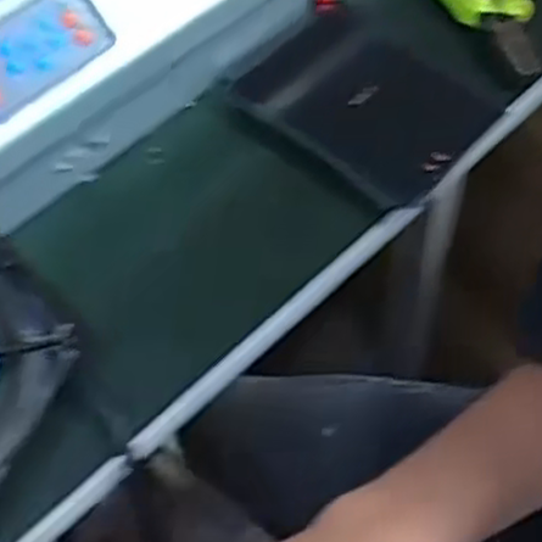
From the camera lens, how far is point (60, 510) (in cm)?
45.4

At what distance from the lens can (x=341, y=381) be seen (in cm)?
74.1

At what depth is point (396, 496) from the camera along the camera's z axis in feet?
1.125

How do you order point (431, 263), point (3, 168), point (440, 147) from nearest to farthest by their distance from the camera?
point (3, 168) → point (440, 147) → point (431, 263)

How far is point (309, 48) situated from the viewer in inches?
23.21

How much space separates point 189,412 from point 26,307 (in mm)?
98

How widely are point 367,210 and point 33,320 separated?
19.9cm

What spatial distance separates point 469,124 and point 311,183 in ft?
0.337

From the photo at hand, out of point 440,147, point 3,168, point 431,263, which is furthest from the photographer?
point 431,263

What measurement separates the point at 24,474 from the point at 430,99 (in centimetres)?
31.9

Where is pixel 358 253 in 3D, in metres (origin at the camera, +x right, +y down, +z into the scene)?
(0.050, -0.010, 0.523)

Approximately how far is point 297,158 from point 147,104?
9.5 centimetres

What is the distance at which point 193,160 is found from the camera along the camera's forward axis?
566mm

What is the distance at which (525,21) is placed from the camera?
1.956 ft

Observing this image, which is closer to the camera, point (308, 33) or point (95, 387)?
point (95, 387)

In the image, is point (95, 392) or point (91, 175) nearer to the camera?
point (95, 392)

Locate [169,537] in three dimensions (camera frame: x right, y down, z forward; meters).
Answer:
(-0.116, 0.306, 1.060)

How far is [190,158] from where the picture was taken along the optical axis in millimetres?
566

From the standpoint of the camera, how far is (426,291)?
86.2 centimetres

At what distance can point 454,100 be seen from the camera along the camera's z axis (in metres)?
0.561

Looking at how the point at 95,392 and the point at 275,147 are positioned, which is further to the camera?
the point at 275,147

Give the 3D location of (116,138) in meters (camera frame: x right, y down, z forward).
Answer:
(-0.092, -0.079, 0.556)

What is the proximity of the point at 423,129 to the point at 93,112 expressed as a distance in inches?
7.62
